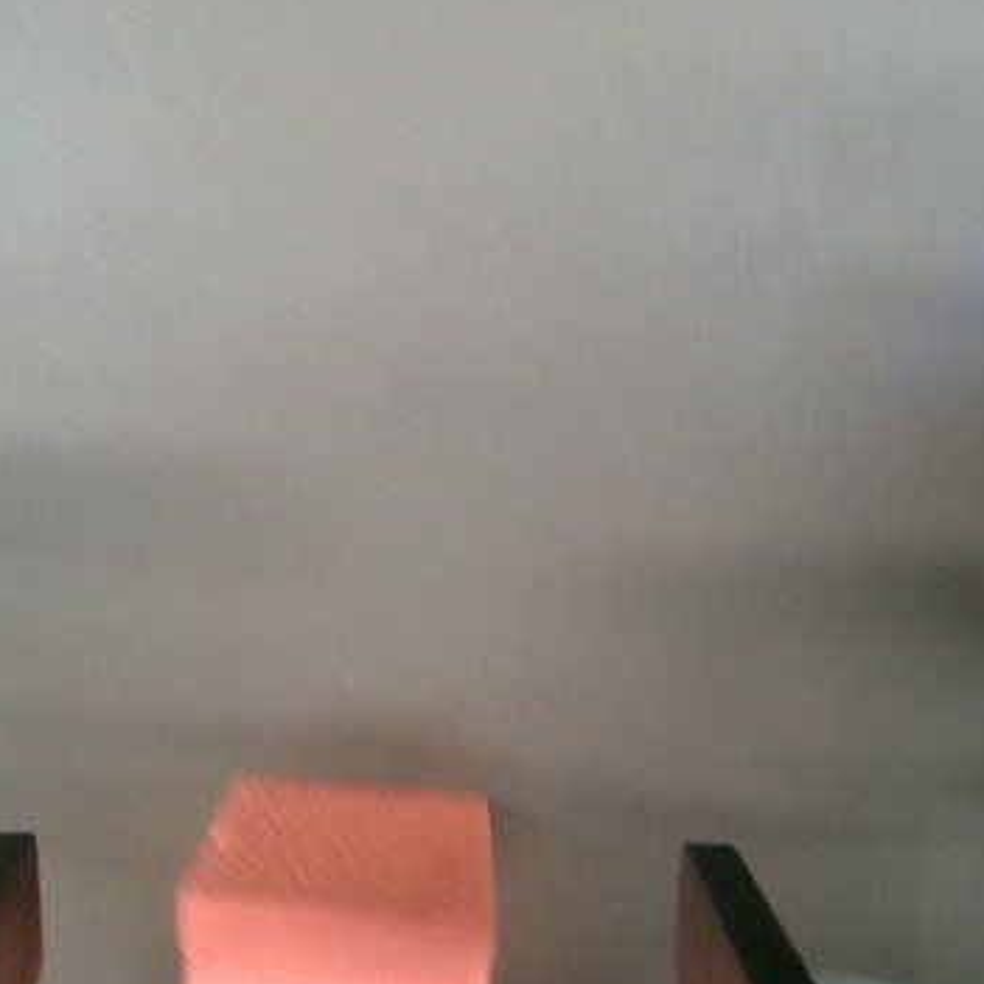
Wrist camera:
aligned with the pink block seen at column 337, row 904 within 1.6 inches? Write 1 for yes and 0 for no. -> 1
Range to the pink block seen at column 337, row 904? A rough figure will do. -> Roughly 8 inches
